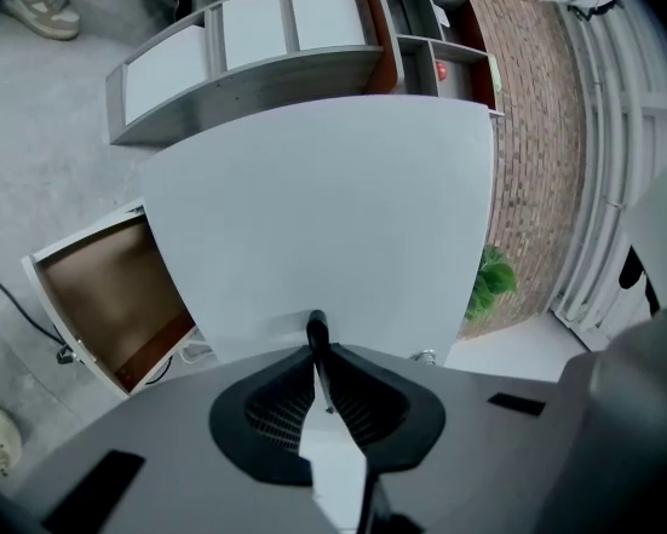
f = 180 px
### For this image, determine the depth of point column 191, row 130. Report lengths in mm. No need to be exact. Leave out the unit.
405

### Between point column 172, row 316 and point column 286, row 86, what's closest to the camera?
point column 286, row 86

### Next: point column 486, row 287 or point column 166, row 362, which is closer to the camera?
point column 486, row 287

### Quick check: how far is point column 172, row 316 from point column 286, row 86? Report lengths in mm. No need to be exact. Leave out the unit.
661

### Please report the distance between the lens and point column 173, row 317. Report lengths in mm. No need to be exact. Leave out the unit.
377

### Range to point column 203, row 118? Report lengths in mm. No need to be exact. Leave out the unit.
353

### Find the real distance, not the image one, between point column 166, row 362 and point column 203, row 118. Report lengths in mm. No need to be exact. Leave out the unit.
752

